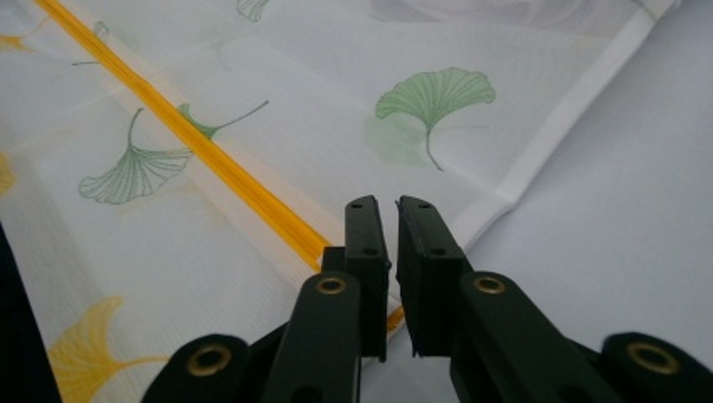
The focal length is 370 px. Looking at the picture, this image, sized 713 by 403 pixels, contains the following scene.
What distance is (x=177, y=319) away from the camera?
0.437ft

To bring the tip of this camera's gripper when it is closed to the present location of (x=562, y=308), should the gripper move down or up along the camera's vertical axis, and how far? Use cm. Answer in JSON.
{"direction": "down", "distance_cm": 3.1}

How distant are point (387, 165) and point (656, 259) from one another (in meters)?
0.110

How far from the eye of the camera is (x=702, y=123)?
17.5 cm

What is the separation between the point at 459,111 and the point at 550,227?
66 millimetres

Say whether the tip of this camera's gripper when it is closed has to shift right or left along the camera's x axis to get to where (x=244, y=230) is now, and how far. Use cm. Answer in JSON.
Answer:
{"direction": "left", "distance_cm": 5.6}

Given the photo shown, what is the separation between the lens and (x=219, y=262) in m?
0.146

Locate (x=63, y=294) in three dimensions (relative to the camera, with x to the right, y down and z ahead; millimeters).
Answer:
(-114, 37, 142)

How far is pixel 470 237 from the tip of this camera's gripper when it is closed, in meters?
0.046

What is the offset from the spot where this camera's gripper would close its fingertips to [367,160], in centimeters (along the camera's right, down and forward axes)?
(-0.4, -2.5, 5.6)

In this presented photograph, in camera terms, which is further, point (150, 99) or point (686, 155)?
point (150, 99)

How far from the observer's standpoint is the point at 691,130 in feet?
0.565

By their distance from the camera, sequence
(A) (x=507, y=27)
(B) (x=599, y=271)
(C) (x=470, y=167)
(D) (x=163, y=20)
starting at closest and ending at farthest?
(B) (x=599, y=271) → (C) (x=470, y=167) → (A) (x=507, y=27) → (D) (x=163, y=20)

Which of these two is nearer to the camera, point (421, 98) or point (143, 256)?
point (143, 256)

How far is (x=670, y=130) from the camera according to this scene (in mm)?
173

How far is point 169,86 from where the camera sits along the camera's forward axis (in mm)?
212

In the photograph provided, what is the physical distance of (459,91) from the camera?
17.6 centimetres

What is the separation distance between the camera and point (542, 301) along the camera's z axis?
130 millimetres

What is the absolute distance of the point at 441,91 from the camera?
17.9 cm

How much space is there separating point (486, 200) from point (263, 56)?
0.509ft

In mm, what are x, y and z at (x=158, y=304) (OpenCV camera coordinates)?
(-74, 39, 137)

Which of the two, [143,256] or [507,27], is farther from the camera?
[507,27]

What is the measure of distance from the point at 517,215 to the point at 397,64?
99 mm

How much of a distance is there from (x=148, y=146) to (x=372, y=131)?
0.114 metres

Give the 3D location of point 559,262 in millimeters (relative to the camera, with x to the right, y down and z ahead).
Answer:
(77, 23, 138)

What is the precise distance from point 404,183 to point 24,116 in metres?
0.219

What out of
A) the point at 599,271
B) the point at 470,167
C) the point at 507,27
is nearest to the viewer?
the point at 599,271
